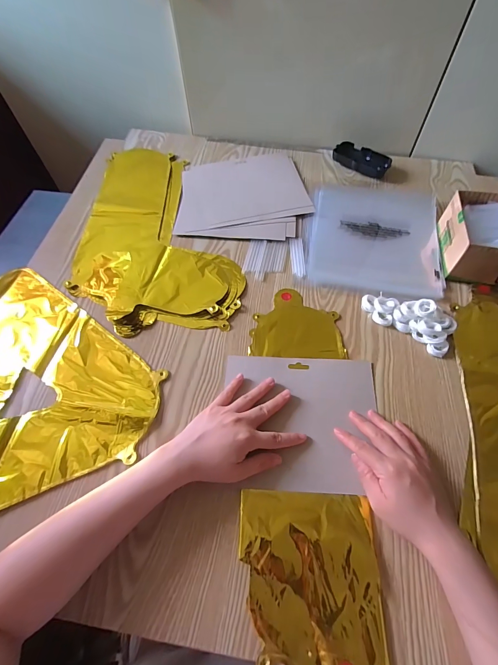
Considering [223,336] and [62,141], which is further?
[62,141]

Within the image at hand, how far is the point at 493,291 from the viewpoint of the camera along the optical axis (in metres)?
0.483

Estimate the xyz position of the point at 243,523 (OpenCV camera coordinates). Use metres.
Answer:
(-0.006, 0.203, 0.337)

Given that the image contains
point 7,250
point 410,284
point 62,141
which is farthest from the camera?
point 62,141

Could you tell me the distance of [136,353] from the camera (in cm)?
44.7

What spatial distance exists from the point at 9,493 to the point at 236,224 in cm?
49.8

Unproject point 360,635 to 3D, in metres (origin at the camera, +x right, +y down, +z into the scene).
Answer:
(0.102, 0.276, 0.286)

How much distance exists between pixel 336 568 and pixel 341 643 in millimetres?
56

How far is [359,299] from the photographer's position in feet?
1.597

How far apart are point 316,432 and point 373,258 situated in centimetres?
31.2

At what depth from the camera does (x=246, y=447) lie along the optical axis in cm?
34.9

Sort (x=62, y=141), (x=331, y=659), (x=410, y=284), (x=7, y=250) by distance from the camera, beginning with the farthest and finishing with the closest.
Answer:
(x=62, y=141)
(x=7, y=250)
(x=410, y=284)
(x=331, y=659)

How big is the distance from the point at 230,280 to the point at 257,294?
0.050m

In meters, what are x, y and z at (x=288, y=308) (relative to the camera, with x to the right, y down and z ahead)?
(0.059, -0.036, 0.481)

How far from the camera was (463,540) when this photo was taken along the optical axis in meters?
0.294

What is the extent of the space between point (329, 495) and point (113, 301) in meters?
0.391

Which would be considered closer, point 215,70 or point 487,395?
point 487,395

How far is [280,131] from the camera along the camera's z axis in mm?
686

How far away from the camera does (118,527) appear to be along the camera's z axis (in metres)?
0.306

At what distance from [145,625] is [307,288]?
1.445ft

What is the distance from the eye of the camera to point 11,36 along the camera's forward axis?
72.5cm

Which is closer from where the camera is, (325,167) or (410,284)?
(410,284)

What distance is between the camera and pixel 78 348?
0.453m
